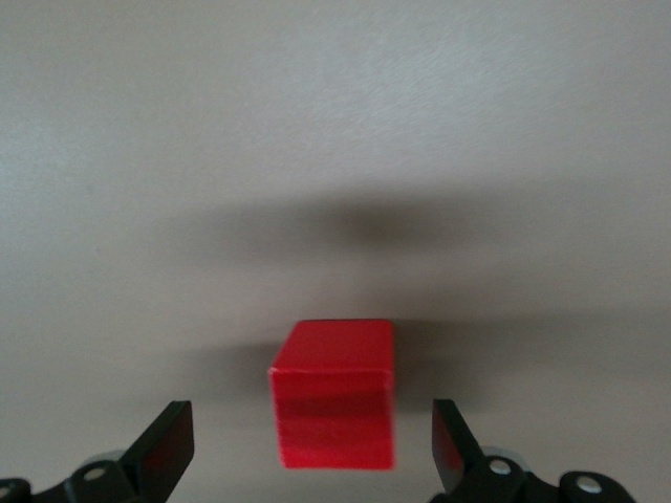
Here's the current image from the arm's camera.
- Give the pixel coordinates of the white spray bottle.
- The camera can't see the white spray bottle from here.
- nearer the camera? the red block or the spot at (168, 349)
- the red block
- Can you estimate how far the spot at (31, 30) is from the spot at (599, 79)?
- 25.2 cm
